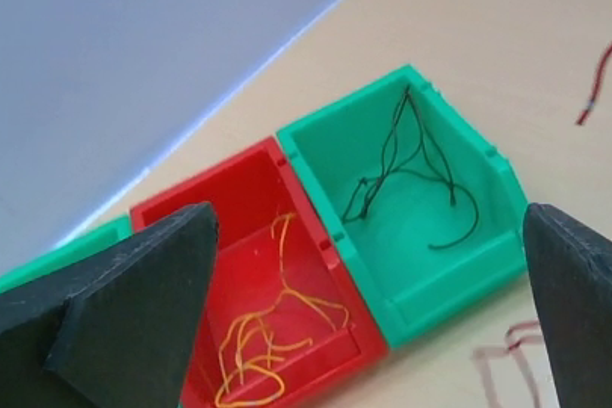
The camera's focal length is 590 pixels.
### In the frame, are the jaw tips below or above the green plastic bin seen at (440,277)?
above

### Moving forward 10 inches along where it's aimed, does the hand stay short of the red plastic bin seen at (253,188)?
no

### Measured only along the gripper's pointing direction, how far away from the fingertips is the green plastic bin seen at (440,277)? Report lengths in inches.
3.5

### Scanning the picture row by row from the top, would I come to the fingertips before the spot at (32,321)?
yes

